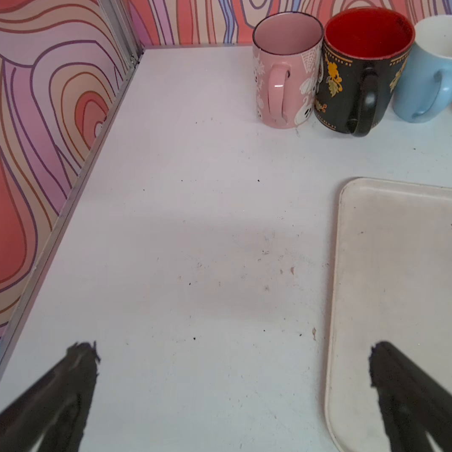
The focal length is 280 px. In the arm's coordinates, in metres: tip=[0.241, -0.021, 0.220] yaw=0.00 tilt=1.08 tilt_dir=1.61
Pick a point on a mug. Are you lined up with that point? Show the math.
Mug: at (367, 35)
Going straight down, the gripper lands at: (250, 395)
Offset right in the picture ~ 0.178 m
Offset up in the picture ~ 0.371 m
Picture right, in the arm's axes = (cos(yaw), sin(yaw)) = (cos(0.00), sin(0.00)) = (1.000, 0.000)
Picture up, in the arm's axes = (-sin(yaw), cos(yaw)) = (0.000, 1.000)
Move = offset right * picture right + offset up * picture up = 0.178 * (1.000, 0.000) + 0.371 * (0.000, 1.000) = (0.178, 0.371) m
Target = tip + move = (0.241, -0.021) + (0.178, 0.371) = (0.419, 0.350) m
Length of the move = sqrt(0.178**2 + 0.371**2) = 0.411 m
Lined up (within 0.02 m)? 0.411 >= 0.02, so no
